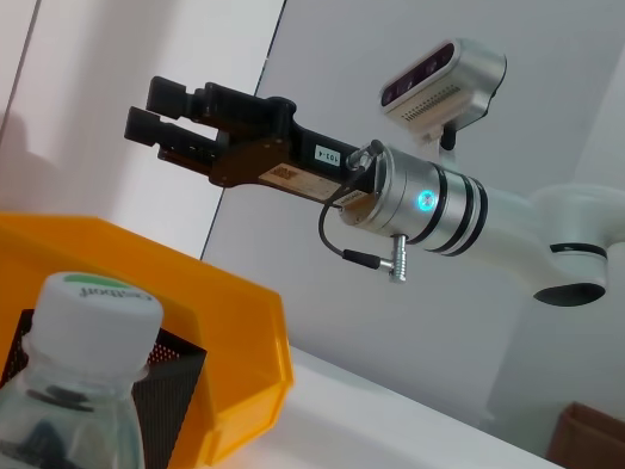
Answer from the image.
> The surface at (79, 108): less than 0.35 m from camera?
No
> The surface at (78, 176): less than 1.4 m from camera?
Yes
> The surface at (537, 319): less than 1.9 m from camera?
No
> The surface at (534, 166): less than 0.4 m from camera?
No
> The surface at (85, 110): less than 0.47 m from camera?
No
> The surface at (518, 362): less than 1 m from camera?
No
> Say the depth of the surface at (619, 357). Answer in m. Roughly is fine.
2.65
> Say how far the surface at (78, 176) is from the surface at (85, 110). Answer in m. Roughly is fine.
0.06
